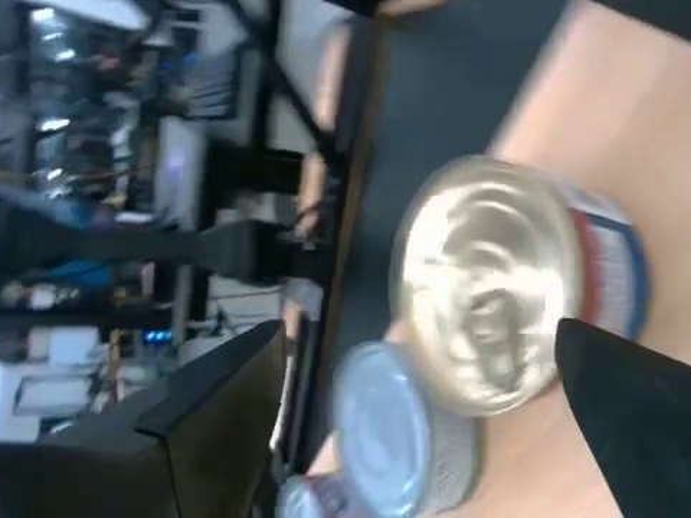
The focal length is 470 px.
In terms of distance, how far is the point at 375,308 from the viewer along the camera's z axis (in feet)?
1.96

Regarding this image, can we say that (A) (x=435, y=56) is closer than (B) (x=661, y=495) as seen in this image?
No

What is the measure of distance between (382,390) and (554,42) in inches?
12.72

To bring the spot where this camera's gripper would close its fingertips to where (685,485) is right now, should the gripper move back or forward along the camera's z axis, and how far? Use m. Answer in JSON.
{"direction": "back", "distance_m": 0.045}

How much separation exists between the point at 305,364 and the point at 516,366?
2.090 ft

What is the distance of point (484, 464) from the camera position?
20.3 cm

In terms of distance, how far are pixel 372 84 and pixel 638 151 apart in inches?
21.03

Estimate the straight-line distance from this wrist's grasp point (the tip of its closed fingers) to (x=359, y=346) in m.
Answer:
0.53

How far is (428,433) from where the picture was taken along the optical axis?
0.19 m

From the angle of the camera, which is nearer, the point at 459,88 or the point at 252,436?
the point at 252,436

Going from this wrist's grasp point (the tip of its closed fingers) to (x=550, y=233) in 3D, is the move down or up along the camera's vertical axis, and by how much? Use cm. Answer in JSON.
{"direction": "up", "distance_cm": 2.8}

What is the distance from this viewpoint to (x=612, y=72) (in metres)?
0.16

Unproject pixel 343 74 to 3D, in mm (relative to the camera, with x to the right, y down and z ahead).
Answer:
(-2, -256, 648)

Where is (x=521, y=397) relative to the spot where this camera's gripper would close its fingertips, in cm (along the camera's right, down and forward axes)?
(3.2, 2.0, 2.1)

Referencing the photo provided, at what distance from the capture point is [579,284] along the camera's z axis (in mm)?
122

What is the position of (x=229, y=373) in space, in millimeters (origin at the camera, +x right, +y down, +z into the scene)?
(-19, 19, 78)

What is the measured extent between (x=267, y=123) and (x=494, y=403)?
82.5cm

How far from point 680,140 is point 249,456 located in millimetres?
154

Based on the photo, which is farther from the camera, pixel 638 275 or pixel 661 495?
pixel 638 275

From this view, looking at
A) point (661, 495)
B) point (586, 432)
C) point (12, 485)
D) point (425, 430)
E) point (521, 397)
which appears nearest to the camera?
point (12, 485)

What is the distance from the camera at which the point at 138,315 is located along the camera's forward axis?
41.21 inches

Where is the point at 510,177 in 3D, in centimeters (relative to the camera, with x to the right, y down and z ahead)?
(5.4, -2.6, 14.8)

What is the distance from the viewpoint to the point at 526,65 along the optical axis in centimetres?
39.7

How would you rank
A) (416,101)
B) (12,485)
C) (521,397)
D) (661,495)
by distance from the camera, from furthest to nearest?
(416,101), (521,397), (661,495), (12,485)

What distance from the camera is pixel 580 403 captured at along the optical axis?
92 mm

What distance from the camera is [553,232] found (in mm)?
130
